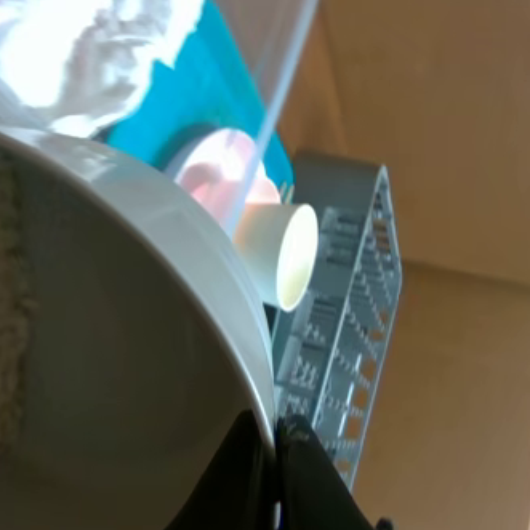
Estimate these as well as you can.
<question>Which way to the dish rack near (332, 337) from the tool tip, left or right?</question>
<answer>Right.</answer>
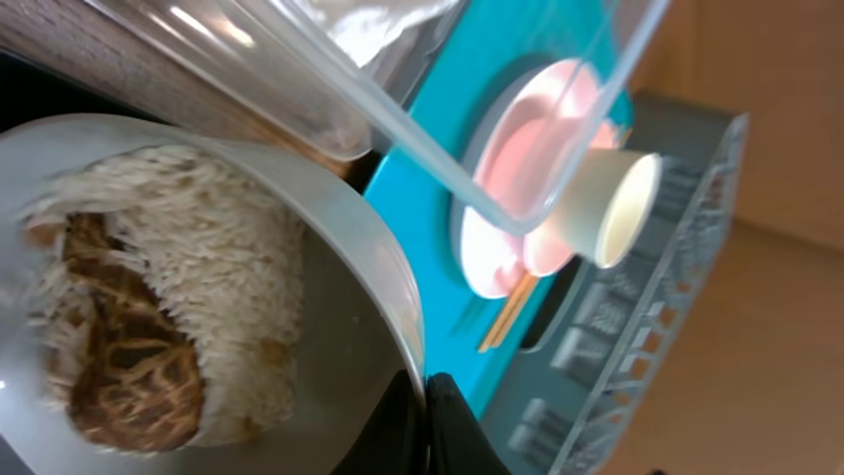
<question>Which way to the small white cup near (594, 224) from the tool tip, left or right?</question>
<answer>Right.</answer>
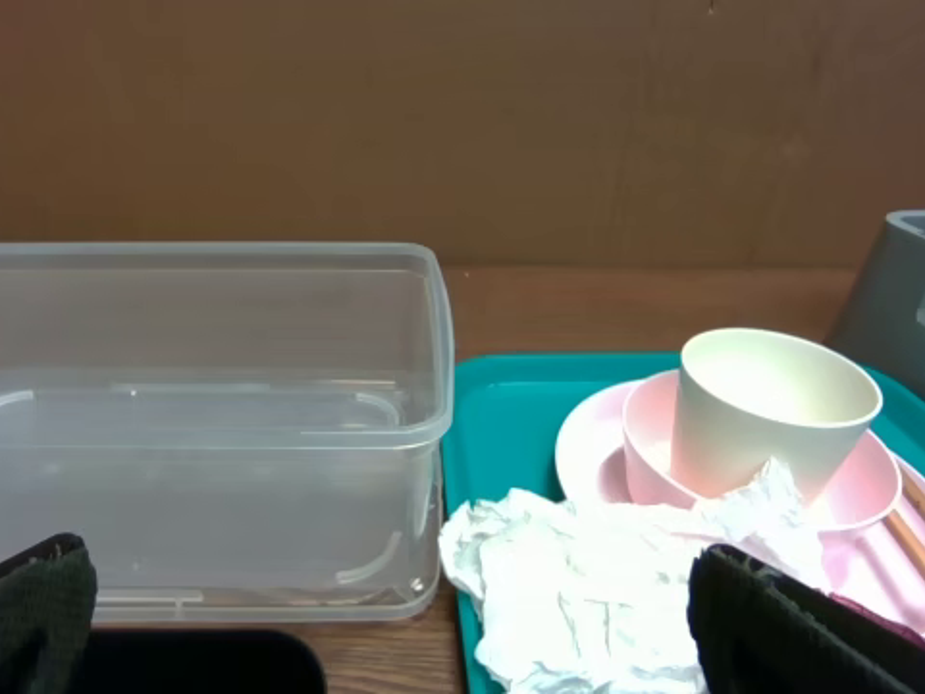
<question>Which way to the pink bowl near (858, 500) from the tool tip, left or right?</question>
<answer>Right.</answer>
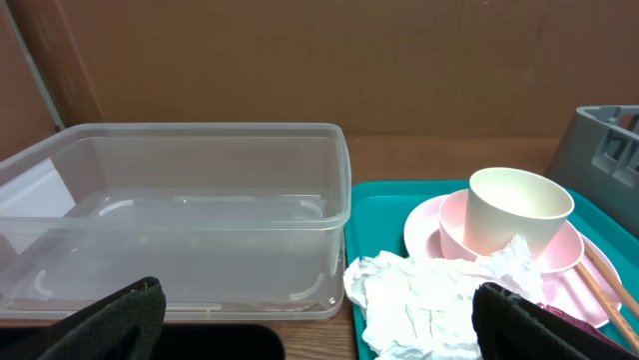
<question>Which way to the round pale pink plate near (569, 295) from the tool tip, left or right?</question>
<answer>Right.</answer>
